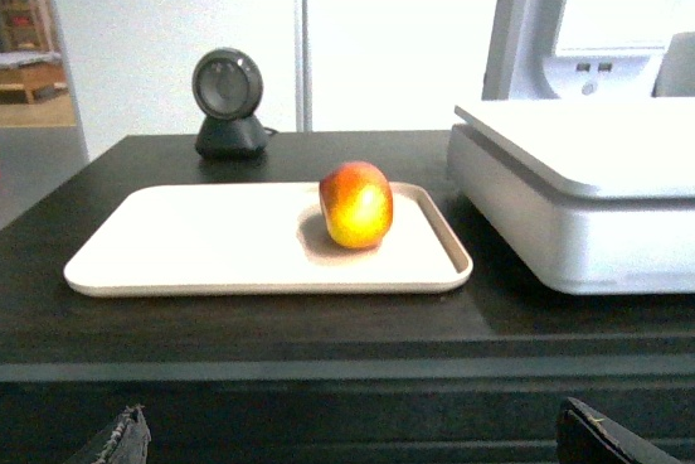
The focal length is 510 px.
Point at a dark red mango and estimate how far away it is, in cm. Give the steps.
Location: (356, 206)
Edges: (322, 212), (393, 200)
Apparent size = √((393 - 322)² + (212 - 200)²) = 72 px
Real size ≈ 5.8 cm
Distance from the camera = focal length · real size / apparent size = 510 · 5.8 / 72 = 41.1 cm
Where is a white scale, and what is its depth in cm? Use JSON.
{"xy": [576, 196], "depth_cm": 30.0}
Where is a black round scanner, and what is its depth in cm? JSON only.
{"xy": [229, 101], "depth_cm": 66.6}
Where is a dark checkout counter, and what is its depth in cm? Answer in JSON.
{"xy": [267, 322], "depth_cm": 33.5}
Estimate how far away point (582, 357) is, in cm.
31.7
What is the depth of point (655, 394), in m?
0.331
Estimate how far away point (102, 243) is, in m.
0.429
